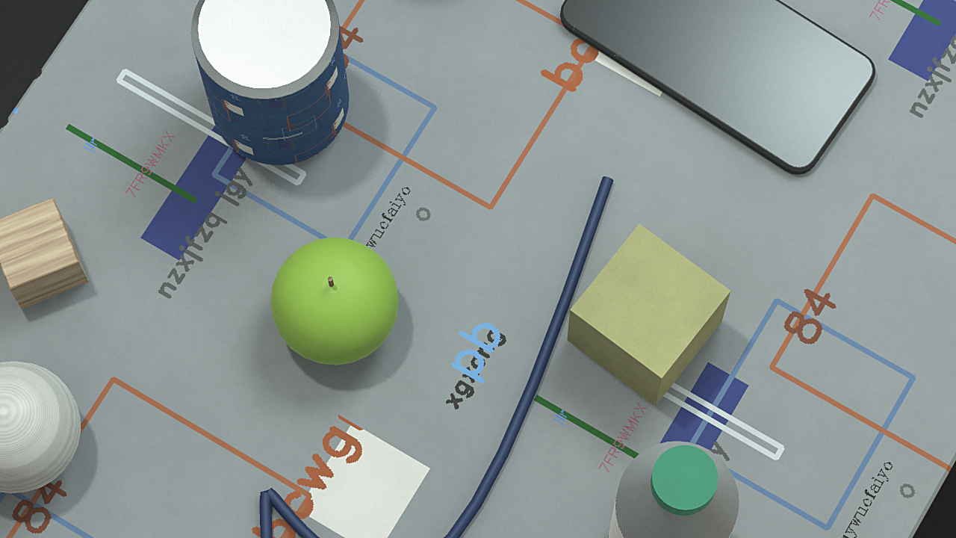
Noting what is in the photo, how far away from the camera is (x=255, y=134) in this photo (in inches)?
56.46

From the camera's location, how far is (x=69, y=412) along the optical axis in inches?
54.94

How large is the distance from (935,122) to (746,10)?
0.385 ft

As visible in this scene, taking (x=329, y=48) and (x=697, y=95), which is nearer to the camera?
(x=329, y=48)

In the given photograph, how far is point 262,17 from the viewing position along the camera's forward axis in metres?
1.389

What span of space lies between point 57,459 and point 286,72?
0.225 meters

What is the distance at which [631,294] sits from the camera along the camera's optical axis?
1.401m

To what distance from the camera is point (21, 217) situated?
143.5 cm

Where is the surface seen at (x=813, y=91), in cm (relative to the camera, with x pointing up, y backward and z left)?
(9.4, -148.5, -17.9)

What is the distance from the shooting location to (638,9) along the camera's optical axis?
149.9 cm

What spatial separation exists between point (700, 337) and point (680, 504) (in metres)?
0.178

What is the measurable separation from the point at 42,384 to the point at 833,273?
41.4cm

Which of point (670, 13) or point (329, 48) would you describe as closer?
point (329, 48)

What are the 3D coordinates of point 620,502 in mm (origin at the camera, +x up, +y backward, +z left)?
(-110, -1308, -67)

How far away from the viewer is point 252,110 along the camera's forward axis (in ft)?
4.593

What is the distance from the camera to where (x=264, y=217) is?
147.4cm

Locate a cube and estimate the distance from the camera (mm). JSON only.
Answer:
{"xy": [38, 254], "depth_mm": 1430}

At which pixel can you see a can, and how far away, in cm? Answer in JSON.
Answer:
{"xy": [272, 75], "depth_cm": 138.0}
